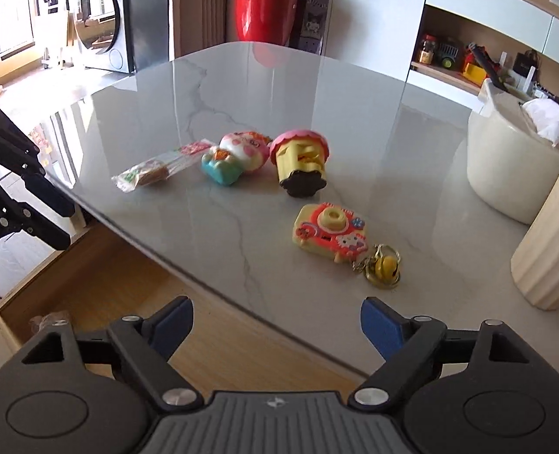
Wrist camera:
Between point (120, 286) and point (525, 332), which is at greater depth? point (120, 286)
Judging by depth only, is point (418, 73) nearer to the viewer than point (132, 219)? (Y/N) N
Roughly how far is point (418, 73) from point (138, 201) in the actual scene? around 139 cm
How do point (237, 275) and point (138, 201) compare, which is closer to the camera? point (237, 275)
